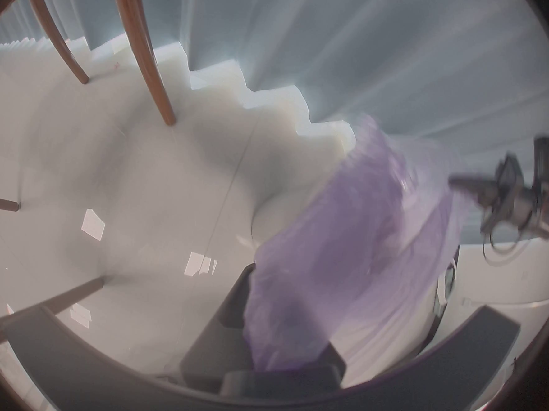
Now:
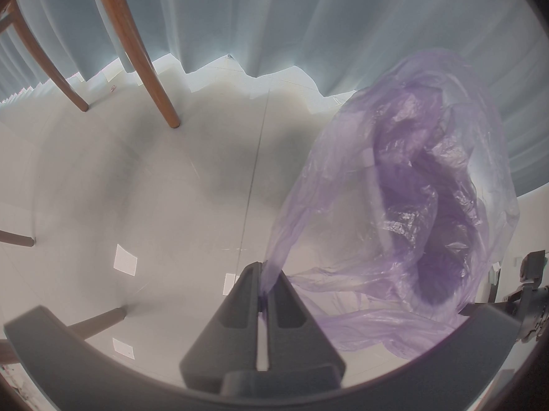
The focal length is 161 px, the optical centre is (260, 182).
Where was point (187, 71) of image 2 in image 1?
[191, 68]
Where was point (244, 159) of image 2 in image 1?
[227, 167]
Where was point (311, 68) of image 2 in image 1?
[308, 93]
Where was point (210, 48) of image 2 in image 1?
[219, 52]
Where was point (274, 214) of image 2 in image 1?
[242, 219]
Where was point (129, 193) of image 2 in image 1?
[120, 177]
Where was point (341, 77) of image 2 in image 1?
[331, 111]
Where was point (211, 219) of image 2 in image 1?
[189, 214]
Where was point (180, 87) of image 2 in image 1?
[182, 81]
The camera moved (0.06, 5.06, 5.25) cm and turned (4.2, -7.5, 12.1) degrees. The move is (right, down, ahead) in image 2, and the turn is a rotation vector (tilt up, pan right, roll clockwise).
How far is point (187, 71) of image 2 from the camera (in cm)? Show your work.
Match in image 1: (191, 68)
Lens distortion: too large to triangulate
Depth by eye ≈ 33.2 cm
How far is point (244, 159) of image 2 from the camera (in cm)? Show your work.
Match in image 1: (227, 167)
Lens distortion: small
Corrected for the turn = (227, 167) rotated by (-4.2, 7.5, -12.1) degrees = (247, 184)
Disparity in y = 184 − 159 = 25 px
Pixels from centre = 184 − 182 = 2 px
Depth = (focal length × move down − pixels from centre × move ahead) / disparity = (161 × 5.06 − 2 × 5.25) / 25 = (814.66 − 10.5) / 25 = 804.16 / 25 = 32.2 cm
